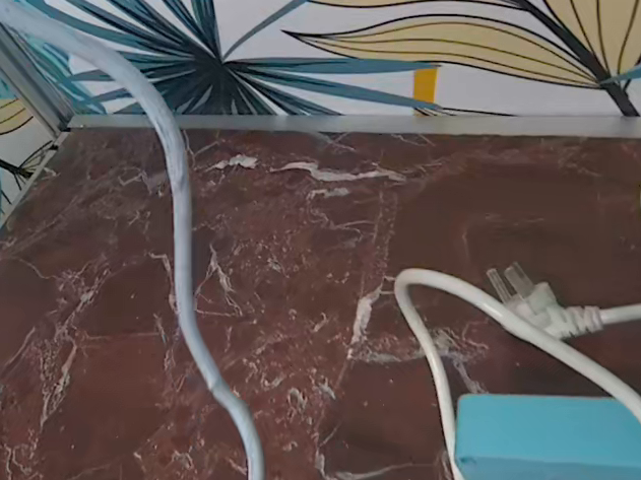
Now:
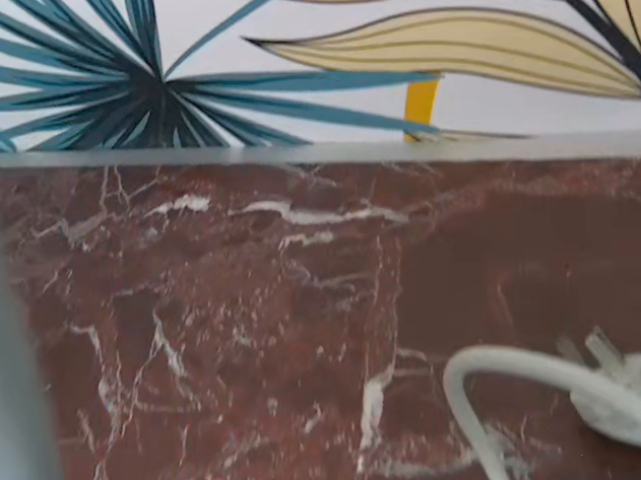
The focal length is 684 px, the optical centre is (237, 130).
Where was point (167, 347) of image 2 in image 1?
[219, 270]
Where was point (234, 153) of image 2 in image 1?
[279, 121]
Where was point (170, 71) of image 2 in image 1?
[227, 54]
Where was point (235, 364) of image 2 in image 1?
[268, 284]
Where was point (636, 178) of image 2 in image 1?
[580, 152]
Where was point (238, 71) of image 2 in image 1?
[280, 56]
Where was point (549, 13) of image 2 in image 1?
[517, 21]
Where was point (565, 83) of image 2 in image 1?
[535, 74]
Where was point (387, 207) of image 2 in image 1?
[391, 169]
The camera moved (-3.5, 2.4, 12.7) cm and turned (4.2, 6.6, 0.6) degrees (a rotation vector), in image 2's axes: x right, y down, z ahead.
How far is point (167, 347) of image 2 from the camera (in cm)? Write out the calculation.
Same point in image 1: (219, 270)
Lens distortion: small, but non-square pixels can throw off triangulation
Estimated depth ≈ 43.1 cm
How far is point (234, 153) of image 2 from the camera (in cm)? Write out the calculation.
Same point in image 1: (279, 121)
Lens distortion: small
With the camera's turn undone = (279, 121) rotated by (-4.2, -6.6, -0.6) degrees = (200, 171)
Parallax in x = 200 − 234 = -34 px
Pixels from centre = 200 − 237 = -37 px
Depth = (focal length × move right − pixels from centre × move ahead) / parallax = (684 × (-3.5) − (-37) × 12.7) / (-34) = (-2394 − (-469.9)) / (-34) = -1924.1 / (-34) = 56.6 cm
